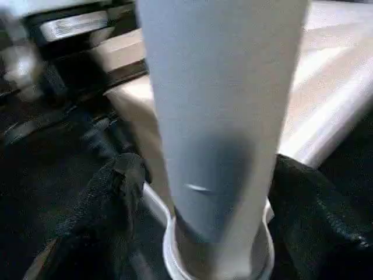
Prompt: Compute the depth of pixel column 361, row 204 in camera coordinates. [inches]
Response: 8.1

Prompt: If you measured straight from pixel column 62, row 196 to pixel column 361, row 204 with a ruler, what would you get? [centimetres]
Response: 28.3

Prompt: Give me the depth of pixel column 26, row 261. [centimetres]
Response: 18.5

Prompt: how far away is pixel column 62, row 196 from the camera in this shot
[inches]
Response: 9.1

